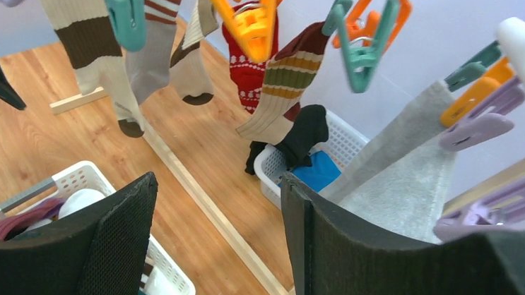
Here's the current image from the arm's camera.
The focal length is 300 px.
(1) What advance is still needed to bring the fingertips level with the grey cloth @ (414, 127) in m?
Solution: 0.112 m
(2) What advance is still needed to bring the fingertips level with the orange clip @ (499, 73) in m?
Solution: 0.091 m
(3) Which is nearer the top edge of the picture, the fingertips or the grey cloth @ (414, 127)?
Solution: the grey cloth @ (414, 127)
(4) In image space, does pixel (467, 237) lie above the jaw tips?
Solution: no
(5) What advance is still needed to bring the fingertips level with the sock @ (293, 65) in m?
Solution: 0.255 m
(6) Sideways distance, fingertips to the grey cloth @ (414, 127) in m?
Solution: 0.177 m to the right
